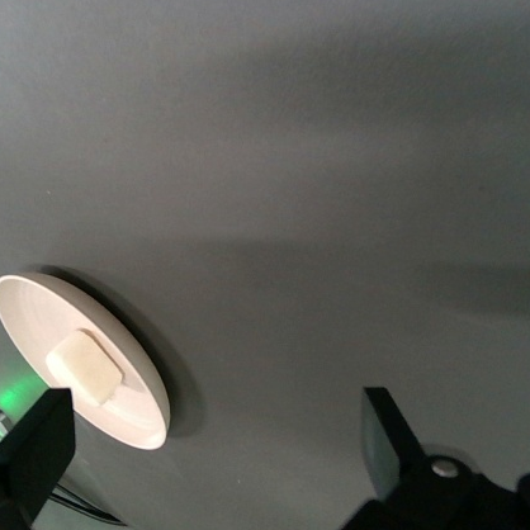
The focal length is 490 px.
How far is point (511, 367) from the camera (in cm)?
20.7
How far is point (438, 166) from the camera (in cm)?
17.6
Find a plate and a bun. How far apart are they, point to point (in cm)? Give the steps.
Plate: at (41, 312), depth ≈ 44.2 cm
Bun: at (88, 369), depth ≈ 40.7 cm
Offset across the image ≈ 6.8 cm
Depth offset = 44.2 - 40.7 = 3.5 cm
Total distance = √(offset across the image² + depth offset²) = √(6.8² + 3.5²) = 7.6 cm
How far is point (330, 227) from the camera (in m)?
0.22
